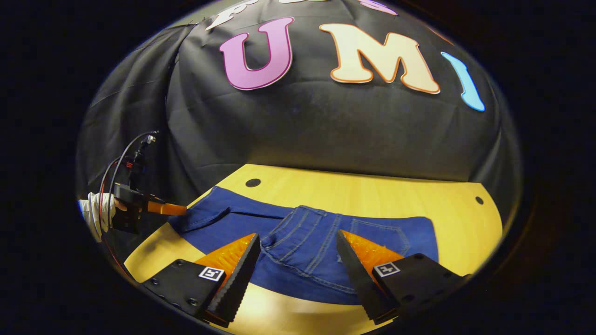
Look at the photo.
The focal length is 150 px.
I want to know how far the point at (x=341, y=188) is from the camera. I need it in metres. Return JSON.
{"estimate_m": 0.40}
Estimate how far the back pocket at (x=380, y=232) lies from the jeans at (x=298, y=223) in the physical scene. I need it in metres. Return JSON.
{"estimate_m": 0.16}
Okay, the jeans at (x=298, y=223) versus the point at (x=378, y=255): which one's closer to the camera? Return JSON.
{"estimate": "point at (x=378, y=255)"}
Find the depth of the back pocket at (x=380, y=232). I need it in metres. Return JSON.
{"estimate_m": 0.23}
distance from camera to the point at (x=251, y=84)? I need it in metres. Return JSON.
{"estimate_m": 0.35}
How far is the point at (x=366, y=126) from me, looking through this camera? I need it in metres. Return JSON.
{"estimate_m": 0.36}
